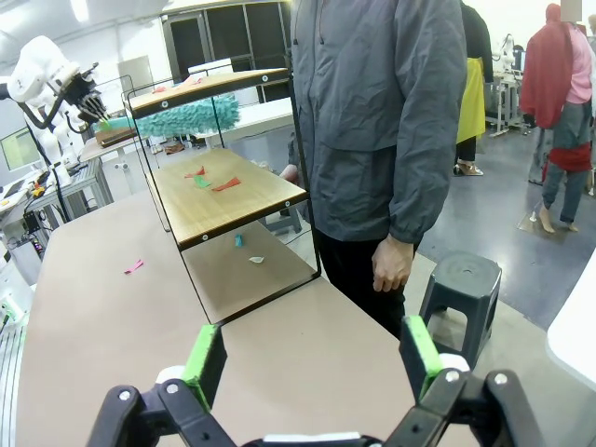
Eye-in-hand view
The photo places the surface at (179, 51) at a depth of 551 cm.
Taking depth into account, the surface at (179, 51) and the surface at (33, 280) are 521 cm apart.
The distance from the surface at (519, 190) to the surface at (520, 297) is 130 cm.
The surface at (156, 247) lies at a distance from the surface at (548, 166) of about 212 cm.
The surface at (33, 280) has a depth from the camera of 199 cm.
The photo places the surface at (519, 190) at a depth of 225 cm.
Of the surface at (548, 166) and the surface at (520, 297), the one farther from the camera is the surface at (548, 166).
